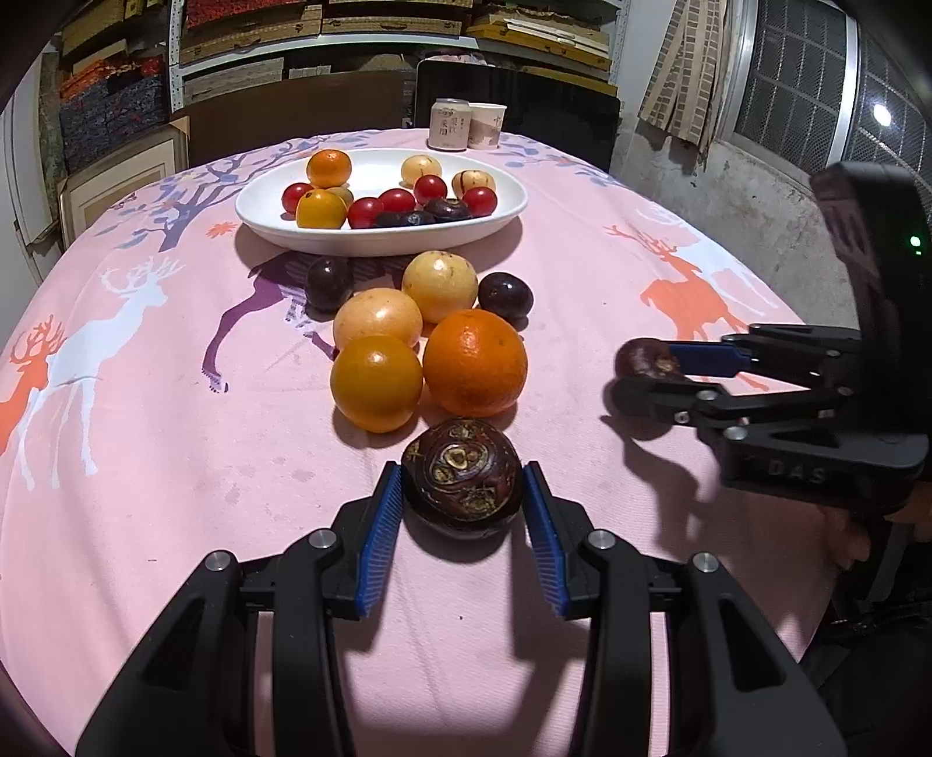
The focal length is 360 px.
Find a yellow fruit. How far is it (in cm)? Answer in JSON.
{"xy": [377, 379], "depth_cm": 12.9}
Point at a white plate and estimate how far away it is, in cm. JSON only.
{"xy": [377, 166], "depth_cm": 35.1}
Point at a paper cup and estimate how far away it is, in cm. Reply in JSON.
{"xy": [487, 114], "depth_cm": 47.1}
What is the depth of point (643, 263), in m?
0.282
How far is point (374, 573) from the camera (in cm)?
7.7
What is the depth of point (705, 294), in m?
0.278
